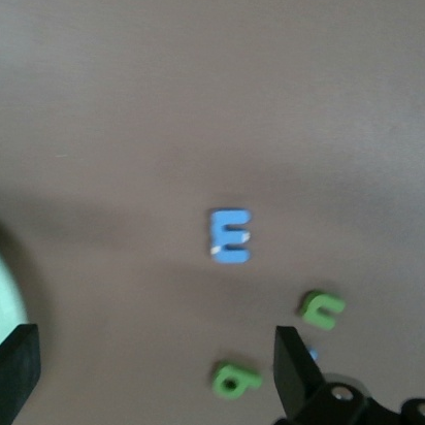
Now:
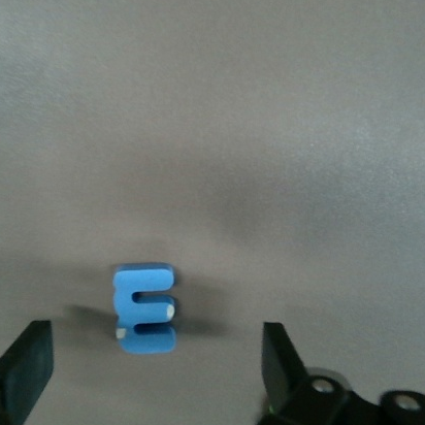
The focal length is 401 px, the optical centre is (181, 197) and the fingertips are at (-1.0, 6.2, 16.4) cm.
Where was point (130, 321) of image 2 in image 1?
[221, 242]
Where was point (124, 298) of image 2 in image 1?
[218, 228]
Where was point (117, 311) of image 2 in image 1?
[213, 235]
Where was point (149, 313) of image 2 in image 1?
[234, 237]
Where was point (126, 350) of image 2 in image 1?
[218, 261]
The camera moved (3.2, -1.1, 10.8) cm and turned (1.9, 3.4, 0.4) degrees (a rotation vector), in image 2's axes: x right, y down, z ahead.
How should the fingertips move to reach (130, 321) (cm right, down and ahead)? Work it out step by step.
Match in image 1: (221, 242)
Lens distortion: small
Corrected for the turn = (221, 242) rotated by (-1.9, -3.4, -0.4) degrees = (198, 255)
Parallax in x = 198 - 130 = 68 px
Pixels from centre = 198 - 181 = 17 px
Depth = (focal length · move right - pixels from centre · move ahead) / parallax = (401 · 3.2 - 17 · 10.8) / 68 = (1283.2 - 183.6) / 68 = 1099.6 / 68 = 16.2 cm
Right of the camera = (x - centre x) · depth / focal length = (130 - 181) · 16.2 / 401 = -2.1 cm
Down from the camera = (y - centre y) · depth / focal length = (321 - 197) · 16.2 / 401 = 5.0 cm
Offset = (right, down, depth) - fingertips = (-2.1, 5.0, 16.2) - (-1.0, 6.2, 16.4) = (-1.1, -1.2, -0.2) cm
Between the fingers? maybe
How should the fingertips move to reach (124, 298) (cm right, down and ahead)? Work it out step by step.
Match in image 1: (218, 228)
Lens distortion: small
Corrected for the turn = (218, 228) rotated by (-1.9, -3.4, -0.4) degrees = (194, 241)
Parallax in x = 194 - 124 = 70 px
Pixels from centre = 194 - 181 = 13 px
Depth = (focal length · move right - pixels from centre · move ahead) / parallax = (401 · 3.2 - 13 · 10.8) / 70 = (1283.2 - 140.4) / 70 = 1142.8 / 70 = 16.3 cm
Right of the camera = (x - centre x) · depth / focal length = (124 - 181) · 16.3 / 401 = -2.3 cm
Down from the camera = (y - centre y) · depth / focal length = (298 - 197) · 16.3 / 401 = 4.1 cm
Offset = (right, down, depth) - fingertips = (-2.3, 4.1, 16.3) - (-1.0, 6.2, 16.4) = (-1.3, -2.1, -0.1) cm
Between the fingers? no
